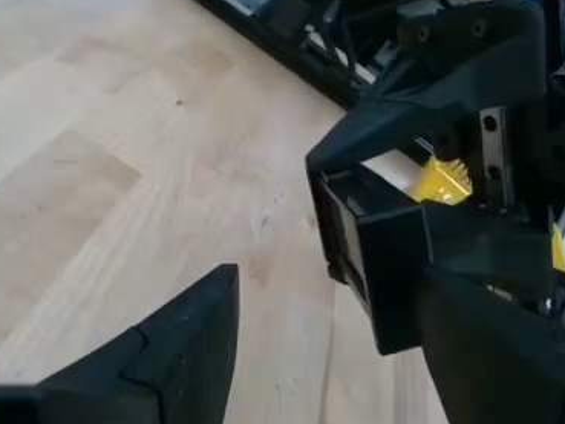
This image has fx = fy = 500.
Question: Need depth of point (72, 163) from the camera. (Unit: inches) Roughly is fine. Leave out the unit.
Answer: 10

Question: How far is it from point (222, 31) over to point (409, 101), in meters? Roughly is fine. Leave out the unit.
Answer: 0.38

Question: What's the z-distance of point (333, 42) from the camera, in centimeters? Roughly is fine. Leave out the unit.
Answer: 56

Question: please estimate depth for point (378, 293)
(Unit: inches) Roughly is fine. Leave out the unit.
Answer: 4

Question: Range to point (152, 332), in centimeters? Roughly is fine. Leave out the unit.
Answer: 7

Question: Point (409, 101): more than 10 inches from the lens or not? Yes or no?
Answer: no

